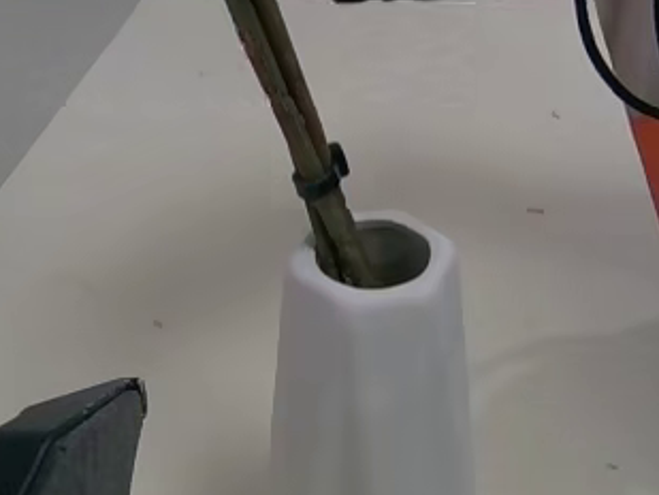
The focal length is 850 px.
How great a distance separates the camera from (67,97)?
0.602 meters

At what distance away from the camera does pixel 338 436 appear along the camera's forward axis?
0.213 meters

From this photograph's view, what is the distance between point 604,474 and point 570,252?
148 millimetres

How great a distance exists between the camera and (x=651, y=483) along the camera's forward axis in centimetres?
31.4

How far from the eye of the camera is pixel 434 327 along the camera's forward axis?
0.205 metres

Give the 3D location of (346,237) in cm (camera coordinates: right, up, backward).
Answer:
(0.4, 0.2, -20.3)

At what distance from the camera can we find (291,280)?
0.662ft

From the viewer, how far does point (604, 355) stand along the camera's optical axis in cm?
37.3

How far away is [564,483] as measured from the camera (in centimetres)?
31.6

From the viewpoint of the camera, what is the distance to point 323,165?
19.4 centimetres

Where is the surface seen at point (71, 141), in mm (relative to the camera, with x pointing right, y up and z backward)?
(-165, 66, -551)

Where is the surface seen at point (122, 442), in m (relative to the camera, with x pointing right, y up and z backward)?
(-0.023, -0.022, -0.092)

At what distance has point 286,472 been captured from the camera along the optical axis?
0.750 feet
